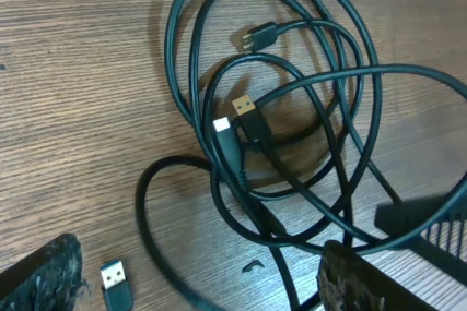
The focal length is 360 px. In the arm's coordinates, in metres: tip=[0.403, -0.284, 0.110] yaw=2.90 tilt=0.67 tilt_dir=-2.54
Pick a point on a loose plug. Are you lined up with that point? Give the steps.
Loose plug: pixel (115, 284)
Spot straight below the gripper: (103, 191)
Error right in the image ~ 0.007 m
Error up in the image ~ -0.054 m
Image right, in the arm's axes = (cos(yaw), sin(yaw)) = (cos(2.90), sin(2.90)) = (-0.971, 0.239)
Image up, in the arm's axes = (-sin(yaw), cos(yaw)) = (-0.239, -0.971)
Move = error right * image right + error up * image up = 0.007 * (-0.971, 0.239) + (-0.054) * (-0.239, -0.971) = (0.006, 0.054) m
Target = tip + move = (0.403, -0.284) + (0.006, 0.054) = (0.409, -0.230) m
Distance to move = sqrt(0.006**2 + 0.054**2) = 0.054 m
Lined up (within 0.02 m)? 0.054 >= 0.02, so no
